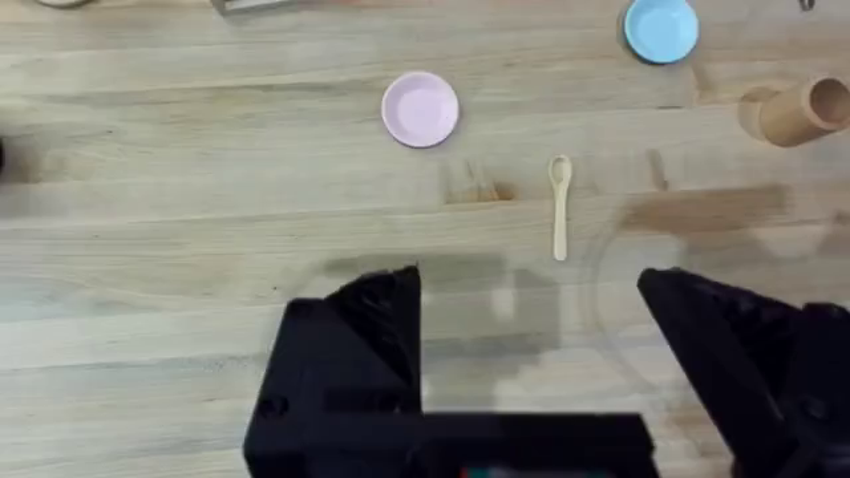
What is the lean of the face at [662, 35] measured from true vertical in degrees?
approximately 86°
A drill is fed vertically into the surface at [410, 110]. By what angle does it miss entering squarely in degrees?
approximately 3°
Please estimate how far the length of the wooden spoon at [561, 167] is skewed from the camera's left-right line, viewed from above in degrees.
approximately 89°
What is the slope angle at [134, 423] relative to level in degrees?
approximately 0°
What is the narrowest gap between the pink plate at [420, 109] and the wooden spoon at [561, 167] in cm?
approximately 11 centimetres
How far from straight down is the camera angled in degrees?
approximately 6°
